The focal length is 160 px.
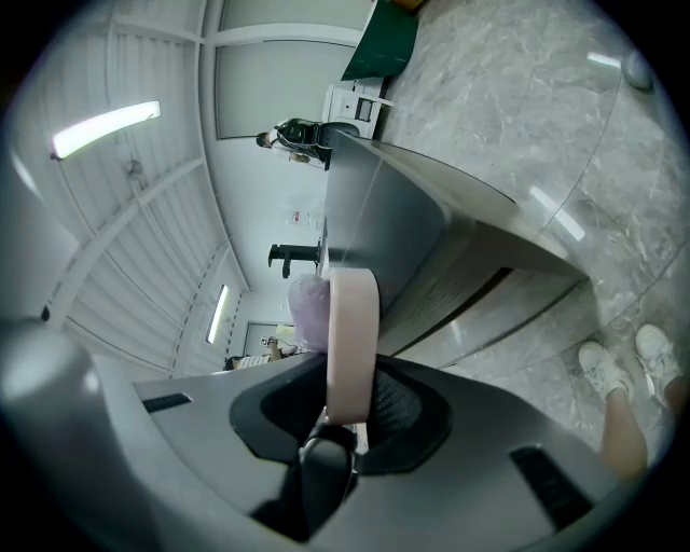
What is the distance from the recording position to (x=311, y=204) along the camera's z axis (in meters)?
2.841

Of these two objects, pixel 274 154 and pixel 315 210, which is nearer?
pixel 274 154

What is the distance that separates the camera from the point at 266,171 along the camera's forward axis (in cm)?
230.4

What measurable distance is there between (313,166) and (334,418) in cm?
297.5

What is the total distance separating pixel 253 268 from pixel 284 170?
262.4 cm

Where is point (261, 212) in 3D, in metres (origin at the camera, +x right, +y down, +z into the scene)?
(-1.603, -1.203, 2.845)

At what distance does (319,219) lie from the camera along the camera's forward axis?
2.852m

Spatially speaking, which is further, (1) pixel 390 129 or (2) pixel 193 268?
(2) pixel 193 268

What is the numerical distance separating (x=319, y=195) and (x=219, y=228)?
7.241ft

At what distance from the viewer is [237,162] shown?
6.856 ft

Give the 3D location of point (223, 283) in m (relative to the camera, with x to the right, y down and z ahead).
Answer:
(-2.820, 0.197, 3.295)

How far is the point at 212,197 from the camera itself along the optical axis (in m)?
2.309

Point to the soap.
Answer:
[308,314]

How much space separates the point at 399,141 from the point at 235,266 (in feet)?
13.856

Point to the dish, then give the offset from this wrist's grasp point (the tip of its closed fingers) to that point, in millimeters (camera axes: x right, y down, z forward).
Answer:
[350,334], offset (11, -22, -26)

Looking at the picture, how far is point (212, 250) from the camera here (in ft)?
9.369

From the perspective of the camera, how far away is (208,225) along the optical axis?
2582 millimetres

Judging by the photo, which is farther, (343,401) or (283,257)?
(283,257)

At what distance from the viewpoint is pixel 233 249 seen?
3.391 metres
